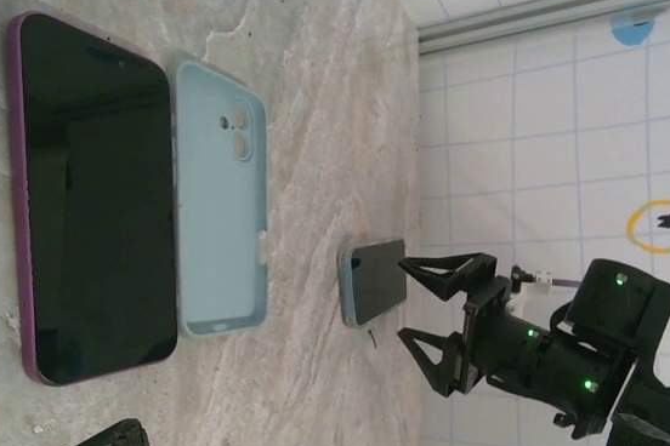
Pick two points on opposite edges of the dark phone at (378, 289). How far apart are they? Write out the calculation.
Actual size ≈ 7.0 cm
Edges: (378, 244), (378, 315)
Apparent size = 315 - 244 = 71 px
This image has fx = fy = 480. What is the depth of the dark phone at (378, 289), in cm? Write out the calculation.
Depth = focal length * actual size / apparent size = 480 * 7.0 / 71 = 47.3 cm
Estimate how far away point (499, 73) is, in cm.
66.4
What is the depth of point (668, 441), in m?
0.078
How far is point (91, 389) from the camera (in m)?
0.208
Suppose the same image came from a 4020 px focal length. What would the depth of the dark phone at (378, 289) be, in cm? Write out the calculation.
Depth = focal length * actual size / apparent size = 4020 * 7.0 / 71 = 396.3 cm
